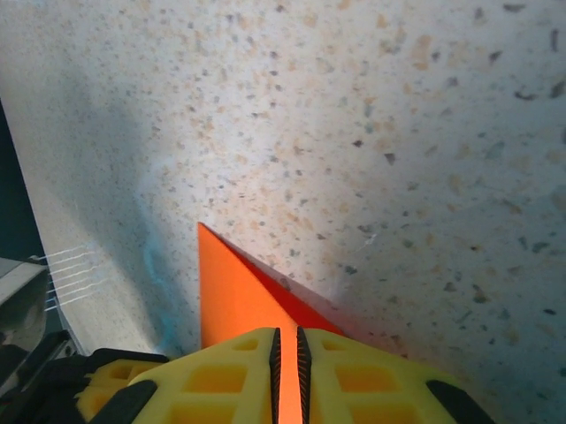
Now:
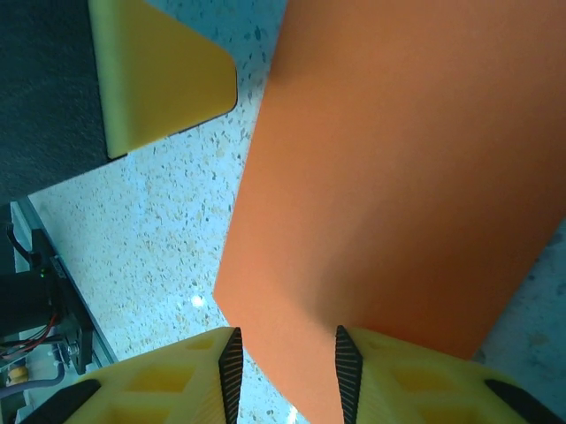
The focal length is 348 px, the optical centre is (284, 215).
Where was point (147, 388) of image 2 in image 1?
on the gripper
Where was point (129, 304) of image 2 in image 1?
out of view
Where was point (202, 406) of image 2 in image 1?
on the gripper
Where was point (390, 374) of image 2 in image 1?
on the gripper
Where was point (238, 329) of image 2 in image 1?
on the gripper
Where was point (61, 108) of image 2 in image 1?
out of view
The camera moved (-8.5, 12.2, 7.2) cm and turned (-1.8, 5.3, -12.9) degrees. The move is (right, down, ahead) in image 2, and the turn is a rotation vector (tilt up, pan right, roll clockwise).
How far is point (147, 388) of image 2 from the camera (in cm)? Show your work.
In image 1: it moves with the camera, so can't triangulate
Depth ≈ 6.8 cm
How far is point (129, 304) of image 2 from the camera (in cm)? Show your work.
In image 1: out of view, so can't triangulate
Depth ≈ 24.9 cm
